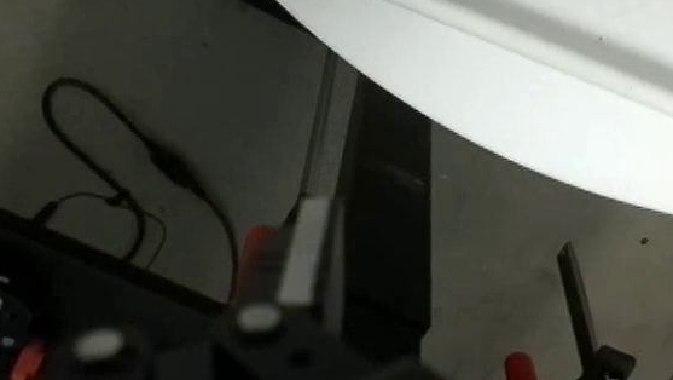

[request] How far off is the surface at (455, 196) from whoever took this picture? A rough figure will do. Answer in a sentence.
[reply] The camera is separated from the surface at (455, 196) by 1.4 metres.
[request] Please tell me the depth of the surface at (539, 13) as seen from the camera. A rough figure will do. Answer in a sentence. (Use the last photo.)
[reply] The z-distance from the camera to the surface at (539, 13) is 0.4 metres.
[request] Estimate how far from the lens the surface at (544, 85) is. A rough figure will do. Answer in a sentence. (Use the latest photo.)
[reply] The surface at (544, 85) appears at a camera distance of 0.5 metres.
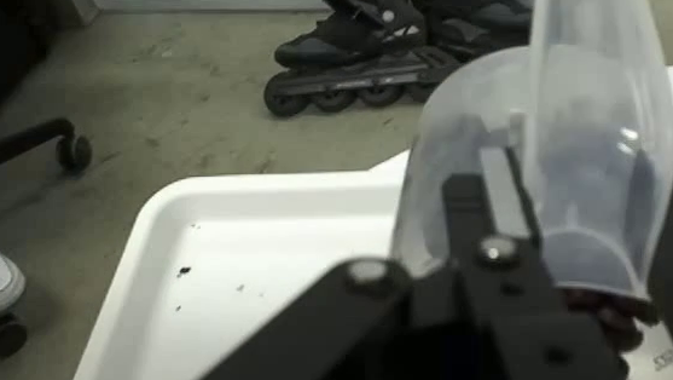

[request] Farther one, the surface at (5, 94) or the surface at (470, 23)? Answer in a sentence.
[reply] Of the surface at (5, 94) and the surface at (470, 23), the one farther from the camera is the surface at (5, 94).
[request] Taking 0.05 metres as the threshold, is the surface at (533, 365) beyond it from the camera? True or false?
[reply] True.
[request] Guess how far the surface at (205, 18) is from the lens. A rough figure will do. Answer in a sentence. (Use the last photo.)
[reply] The surface at (205, 18) has a depth from the camera of 2.1 metres.
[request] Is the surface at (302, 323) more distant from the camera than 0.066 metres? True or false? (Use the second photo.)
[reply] True.
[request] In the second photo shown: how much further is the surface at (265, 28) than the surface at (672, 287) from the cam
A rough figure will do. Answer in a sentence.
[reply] Behind the surface at (672, 287), at a greater camera distance, sits the surface at (265, 28), by 1.8 metres.
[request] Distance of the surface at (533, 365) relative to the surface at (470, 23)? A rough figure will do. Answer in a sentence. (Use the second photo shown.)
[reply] The real-world distance between the surface at (470, 23) and the surface at (533, 365) is approximately 1.6 metres.
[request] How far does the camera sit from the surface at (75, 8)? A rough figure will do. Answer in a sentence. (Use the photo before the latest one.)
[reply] The surface at (75, 8) is at a depth of 1.2 metres.
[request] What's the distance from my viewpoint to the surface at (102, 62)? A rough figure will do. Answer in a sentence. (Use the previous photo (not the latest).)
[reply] Looking through the camera, the surface at (102, 62) is about 1.3 metres away.
